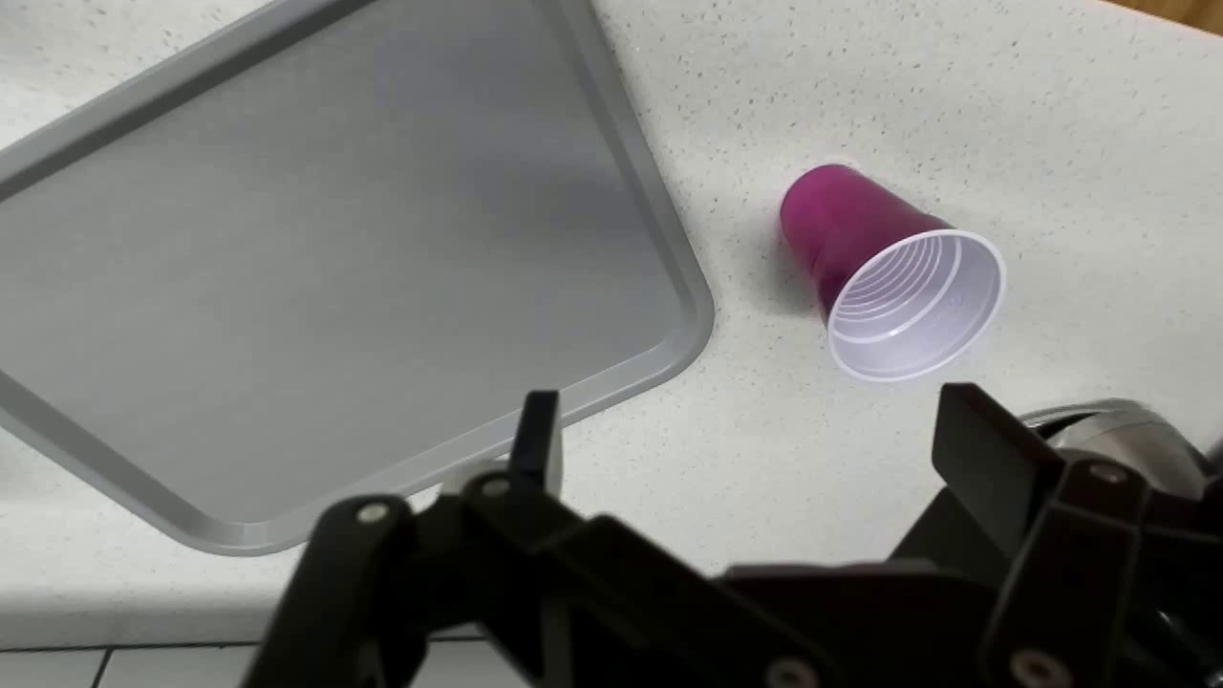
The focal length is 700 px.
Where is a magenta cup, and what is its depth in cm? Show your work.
Location: (906, 273)
Edge pixels: (785, 236), (976, 337)
Size in pixels = √((976 - 785)² + (337 - 236)²) = 216 px
Actual size ≈ 11.8 cm
Depth = focal length × actual size / size in pixels = 700 × 11.8 / 216 = 38.2 cm
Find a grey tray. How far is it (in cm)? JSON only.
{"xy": [341, 232], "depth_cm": 39.3}
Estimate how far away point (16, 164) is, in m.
0.331
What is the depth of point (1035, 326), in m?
0.539
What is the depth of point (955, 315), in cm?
37.6
